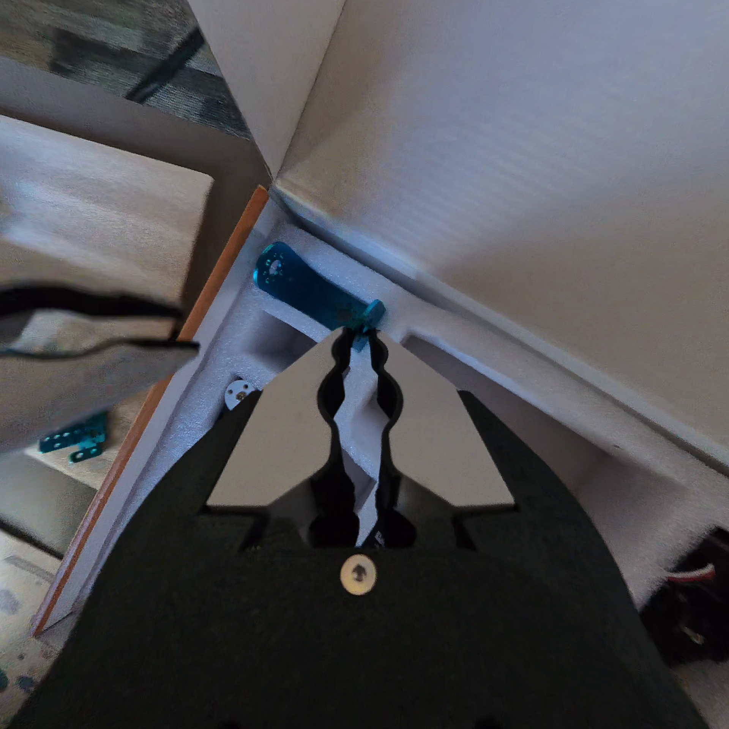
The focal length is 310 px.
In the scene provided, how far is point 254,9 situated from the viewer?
0.096m

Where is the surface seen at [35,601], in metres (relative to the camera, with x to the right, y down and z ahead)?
(-0.317, 0.228, 0.294)

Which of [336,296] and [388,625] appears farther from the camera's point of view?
[336,296]

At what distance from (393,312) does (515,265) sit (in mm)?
57

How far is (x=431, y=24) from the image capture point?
0.374 feet

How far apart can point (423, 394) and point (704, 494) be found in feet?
0.460

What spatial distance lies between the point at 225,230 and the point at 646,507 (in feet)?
1.024

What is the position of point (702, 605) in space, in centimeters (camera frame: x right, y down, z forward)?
(15.6, 11.1, 14.1)

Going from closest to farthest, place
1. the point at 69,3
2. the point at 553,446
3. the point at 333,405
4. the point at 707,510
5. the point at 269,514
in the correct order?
the point at 269,514, the point at 333,405, the point at 707,510, the point at 553,446, the point at 69,3

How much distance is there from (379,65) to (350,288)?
89 millimetres

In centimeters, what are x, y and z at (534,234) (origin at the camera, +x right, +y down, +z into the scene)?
(6.6, -5.0, 11.9)

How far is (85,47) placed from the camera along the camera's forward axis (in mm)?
1126

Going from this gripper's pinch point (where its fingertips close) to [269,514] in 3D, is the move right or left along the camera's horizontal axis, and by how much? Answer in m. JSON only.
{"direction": "left", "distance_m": 0.019}

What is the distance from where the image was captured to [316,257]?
0.526 ft

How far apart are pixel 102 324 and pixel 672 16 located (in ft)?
1.198

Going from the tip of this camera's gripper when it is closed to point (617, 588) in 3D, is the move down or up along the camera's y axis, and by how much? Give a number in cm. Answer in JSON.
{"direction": "down", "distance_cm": 5.3}

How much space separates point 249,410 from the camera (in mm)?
88

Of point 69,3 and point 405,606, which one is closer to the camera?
point 405,606

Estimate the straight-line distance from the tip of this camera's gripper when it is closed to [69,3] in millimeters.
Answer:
1969

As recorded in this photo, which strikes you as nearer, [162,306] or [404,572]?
[404,572]

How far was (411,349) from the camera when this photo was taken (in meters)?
0.208

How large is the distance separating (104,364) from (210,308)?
7.0 centimetres

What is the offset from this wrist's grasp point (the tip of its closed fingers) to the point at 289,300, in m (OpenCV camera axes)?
(-0.038, -0.018, 0.007)

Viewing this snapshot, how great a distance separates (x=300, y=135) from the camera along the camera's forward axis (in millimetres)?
135

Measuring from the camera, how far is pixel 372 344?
136mm

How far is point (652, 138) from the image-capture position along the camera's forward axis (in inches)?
4.08

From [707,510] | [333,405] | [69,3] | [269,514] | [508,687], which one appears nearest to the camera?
[508,687]
